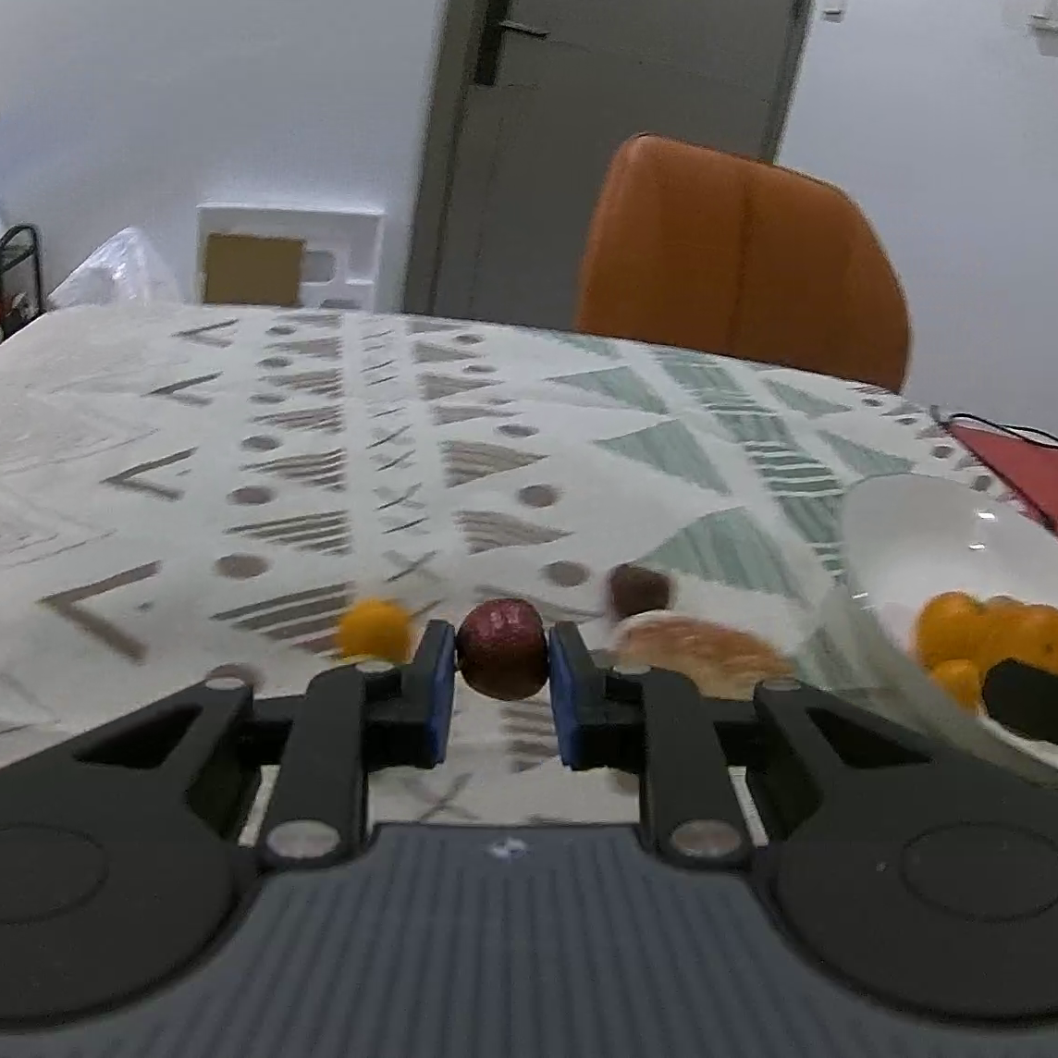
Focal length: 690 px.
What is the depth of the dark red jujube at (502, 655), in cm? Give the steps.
Real size ≈ 2.2 cm
Endpoints: (502, 598), (502, 701)
Apparent size = 701 − 598 = 103 px
Depth = focal length × real size / apparent size = 690 × 2.2 / 103 = 14.7 cm
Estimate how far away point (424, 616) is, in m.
0.241
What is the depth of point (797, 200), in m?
0.771
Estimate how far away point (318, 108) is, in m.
1.404
